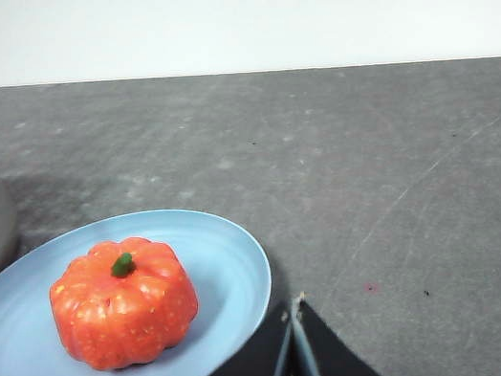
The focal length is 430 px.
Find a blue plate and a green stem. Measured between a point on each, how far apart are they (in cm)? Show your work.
Blue plate: at (29, 372), depth ≈ 26.2 cm
Green stem: at (122, 267), depth ≈ 24.3 cm
Difference in the image plane ≈ 9.2 cm
Depth difference = 26.2 - 24.3 = 1.9 cm
Straight-line distance = sqrt(difference in the image plane^2 + depth difference^2) = sqrt(9.2^2 + 1.9^2) = 9.4 cm
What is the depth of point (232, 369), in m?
0.09
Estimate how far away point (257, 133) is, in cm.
53.0
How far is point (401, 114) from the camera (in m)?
0.54
